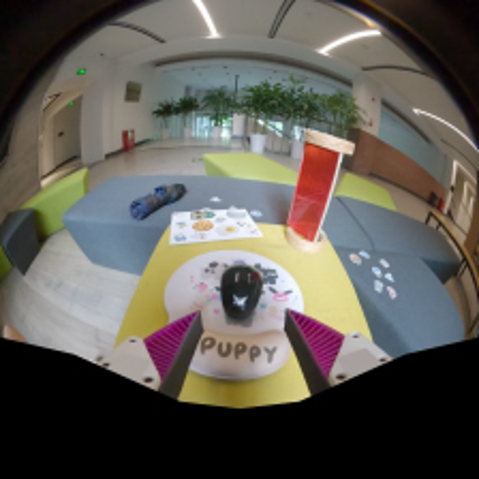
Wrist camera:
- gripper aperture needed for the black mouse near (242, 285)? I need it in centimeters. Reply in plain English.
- The true width of the black mouse near (242, 285) is 5.4 cm.
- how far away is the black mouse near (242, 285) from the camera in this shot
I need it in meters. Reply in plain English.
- From the lens, the black mouse near (242, 285) is about 0.254 m away.
